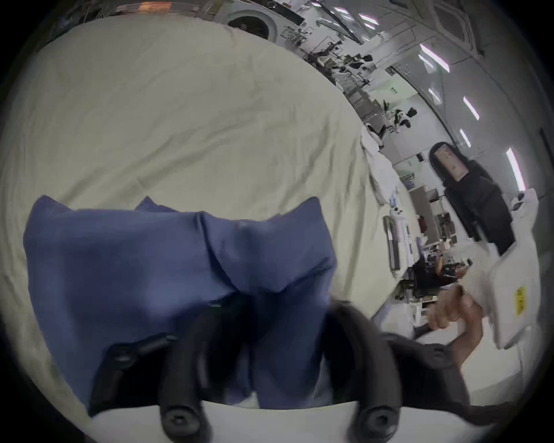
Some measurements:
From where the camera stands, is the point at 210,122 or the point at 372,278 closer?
point at 210,122
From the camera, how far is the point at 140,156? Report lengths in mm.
100
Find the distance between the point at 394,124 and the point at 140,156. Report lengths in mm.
4195
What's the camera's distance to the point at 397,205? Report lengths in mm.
514
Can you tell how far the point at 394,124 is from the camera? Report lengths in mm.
2583
